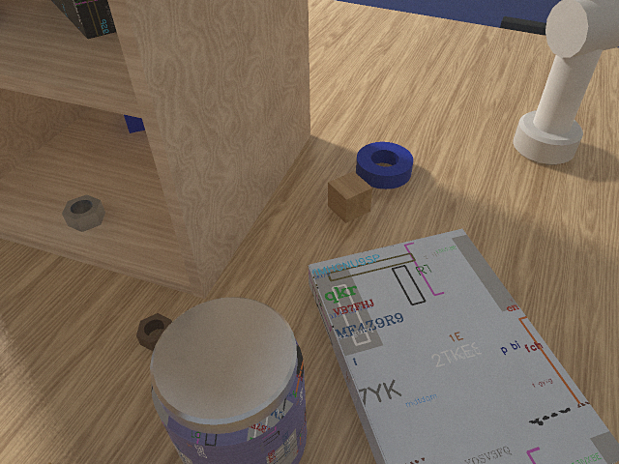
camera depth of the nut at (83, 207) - 51.8 centimetres
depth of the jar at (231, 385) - 27.1 centimetres
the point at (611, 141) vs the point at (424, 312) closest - the point at (424, 312)
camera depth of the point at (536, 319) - 43.2 centimetres
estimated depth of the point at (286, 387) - 27.4 centimetres
